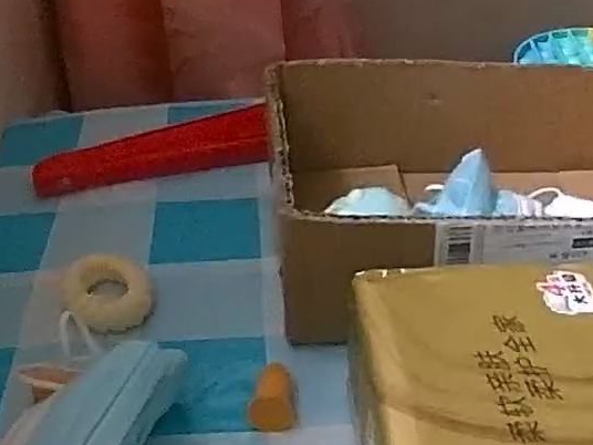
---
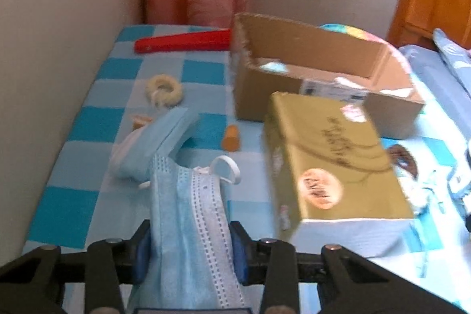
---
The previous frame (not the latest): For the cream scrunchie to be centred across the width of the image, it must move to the right.
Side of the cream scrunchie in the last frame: left.
